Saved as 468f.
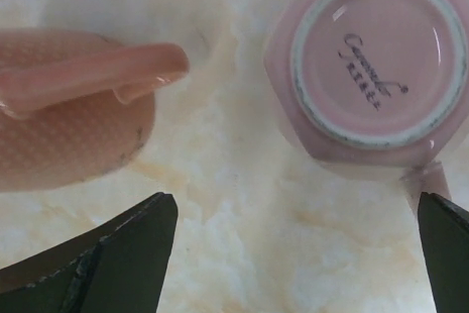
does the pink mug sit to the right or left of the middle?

left

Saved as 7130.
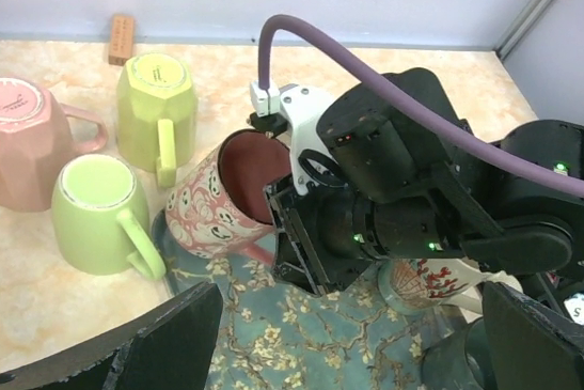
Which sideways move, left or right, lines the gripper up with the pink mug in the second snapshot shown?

left

